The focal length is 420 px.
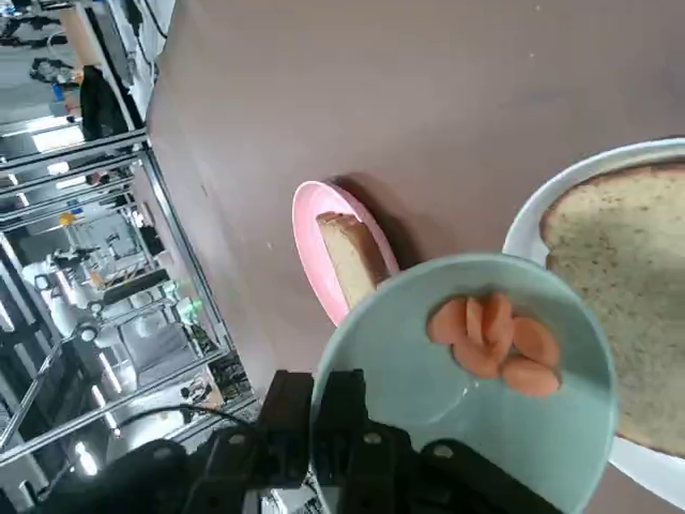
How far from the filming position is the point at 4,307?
157.37 inches

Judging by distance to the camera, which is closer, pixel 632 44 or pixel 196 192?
pixel 632 44

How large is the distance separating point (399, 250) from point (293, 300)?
39.6 cm

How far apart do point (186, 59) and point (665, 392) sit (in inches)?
30.90

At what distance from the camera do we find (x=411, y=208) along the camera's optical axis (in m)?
0.336

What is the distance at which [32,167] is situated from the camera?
135.1cm

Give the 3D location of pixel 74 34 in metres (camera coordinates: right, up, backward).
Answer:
(-1.320, 1.102, -1.996)

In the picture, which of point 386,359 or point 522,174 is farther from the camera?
point 522,174

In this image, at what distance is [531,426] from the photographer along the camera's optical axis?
166 mm

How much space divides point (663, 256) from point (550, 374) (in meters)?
0.067

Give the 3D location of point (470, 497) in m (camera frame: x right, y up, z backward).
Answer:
(0.026, -0.050, -0.087)

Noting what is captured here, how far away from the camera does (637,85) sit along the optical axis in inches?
6.69

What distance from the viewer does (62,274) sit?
281.5 centimetres

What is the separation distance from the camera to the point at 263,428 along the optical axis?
110 mm

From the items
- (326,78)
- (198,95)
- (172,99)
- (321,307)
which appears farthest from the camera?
(172,99)

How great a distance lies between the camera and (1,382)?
11.071 feet

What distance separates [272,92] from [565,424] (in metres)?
0.440

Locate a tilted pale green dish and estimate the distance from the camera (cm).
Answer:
(471, 375), 18.3 cm
